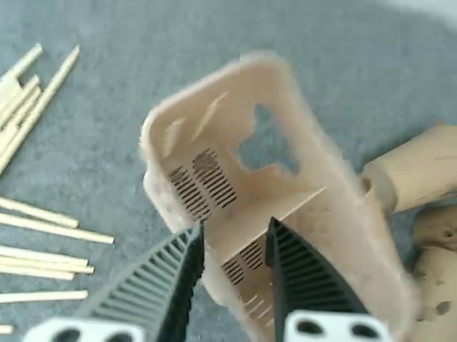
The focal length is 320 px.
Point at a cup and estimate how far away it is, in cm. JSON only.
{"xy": [413, 172], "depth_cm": 30.8}
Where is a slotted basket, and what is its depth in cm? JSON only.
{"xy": [235, 142], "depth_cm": 31.1}
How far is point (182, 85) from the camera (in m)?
0.307
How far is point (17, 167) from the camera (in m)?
0.255
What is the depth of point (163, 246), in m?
0.108
